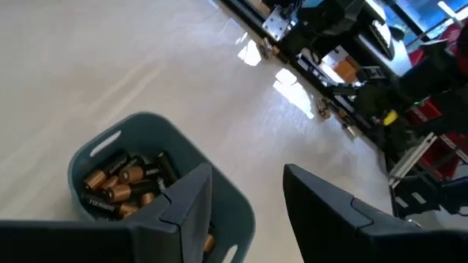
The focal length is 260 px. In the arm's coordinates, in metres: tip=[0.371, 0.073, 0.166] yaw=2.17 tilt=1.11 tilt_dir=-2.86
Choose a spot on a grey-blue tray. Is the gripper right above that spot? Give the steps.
Grey-blue tray: at (234, 216)
Spot straight below the gripper: (127, 255)
Error right in the image ≈ 0.086 m
Error up in the image ≈ 0.037 m
Image right, in the arm's axes = (cos(yaw), sin(yaw)) = (cos(2.17), sin(2.17)) = (-0.564, 0.826)
Image up, in the arm's axes = (-sin(yaw), cos(yaw)) = (-0.826, -0.564)
Move = error right * image right + error up * image up = 0.086 * (-0.564, 0.826) + 0.037 * (-0.826, -0.564) = (-0.079, 0.050) m
Goal = tip + move = (0.371, 0.073) + (-0.079, 0.050) = (0.292, 0.123) m
Distance to move = sqrt((-0.079)^2 + 0.050^2) = 0.093 m
Lined up (within 0.02 m)? 0.093 >= 0.02, so no
